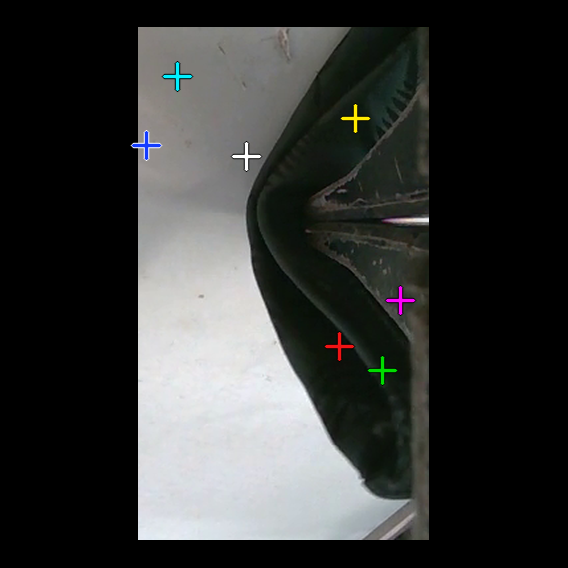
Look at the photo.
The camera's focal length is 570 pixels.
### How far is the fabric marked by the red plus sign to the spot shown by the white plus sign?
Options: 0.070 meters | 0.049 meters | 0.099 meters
0.049 meters

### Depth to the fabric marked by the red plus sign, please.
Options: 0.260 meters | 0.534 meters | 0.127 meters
0.127 meters

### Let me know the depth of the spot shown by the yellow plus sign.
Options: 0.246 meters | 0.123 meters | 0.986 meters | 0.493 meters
0.123 meters

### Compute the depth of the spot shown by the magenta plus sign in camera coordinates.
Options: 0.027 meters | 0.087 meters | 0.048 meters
0.087 meters

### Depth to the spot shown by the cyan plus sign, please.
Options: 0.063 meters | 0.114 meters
0.114 meters

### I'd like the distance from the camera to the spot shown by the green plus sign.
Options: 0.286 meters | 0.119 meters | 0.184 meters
0.119 meters

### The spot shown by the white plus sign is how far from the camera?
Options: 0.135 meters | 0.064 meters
0.135 meters

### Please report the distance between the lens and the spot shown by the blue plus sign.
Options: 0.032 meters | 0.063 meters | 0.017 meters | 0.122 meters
0.122 meters

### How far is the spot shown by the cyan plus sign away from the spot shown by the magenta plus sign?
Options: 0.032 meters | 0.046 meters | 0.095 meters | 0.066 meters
0.066 meters

